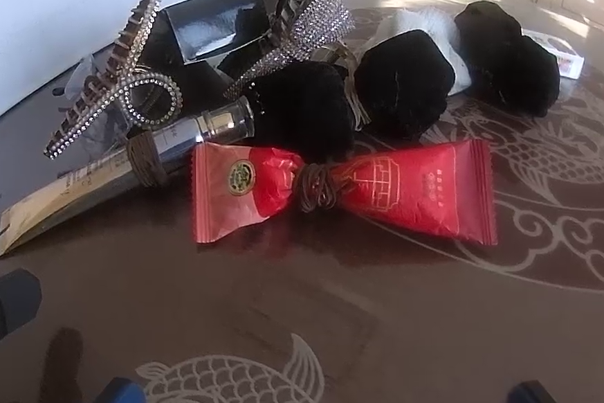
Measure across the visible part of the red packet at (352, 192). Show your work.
Real span ≈ 12.7 cm
Edge pixels: (194, 192), (492, 192)
Span in the image = 492 - 194 = 298 px
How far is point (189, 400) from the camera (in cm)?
13.0
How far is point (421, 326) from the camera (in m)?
0.15
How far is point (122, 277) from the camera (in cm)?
16.1
